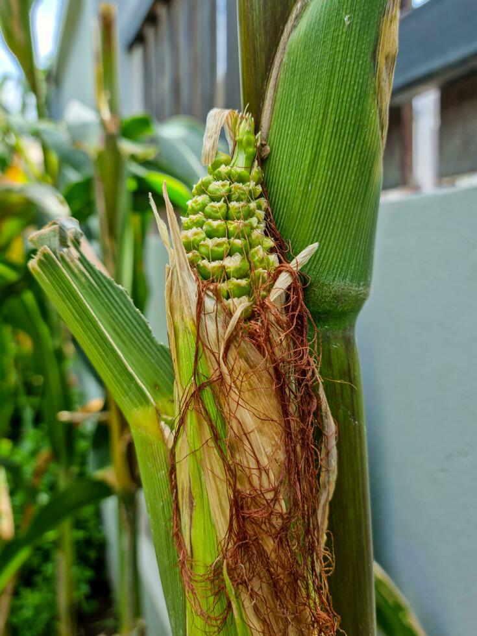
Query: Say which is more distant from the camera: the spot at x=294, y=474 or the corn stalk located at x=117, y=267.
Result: The corn stalk located at x=117, y=267, I'd say.
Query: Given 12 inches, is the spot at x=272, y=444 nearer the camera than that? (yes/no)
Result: no
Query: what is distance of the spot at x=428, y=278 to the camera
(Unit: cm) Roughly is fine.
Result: I'd say 65 centimetres.
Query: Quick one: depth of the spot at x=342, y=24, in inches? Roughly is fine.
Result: About 20 inches.
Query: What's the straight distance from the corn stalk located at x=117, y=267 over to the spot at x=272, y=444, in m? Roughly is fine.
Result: Estimated: 0.41 metres.
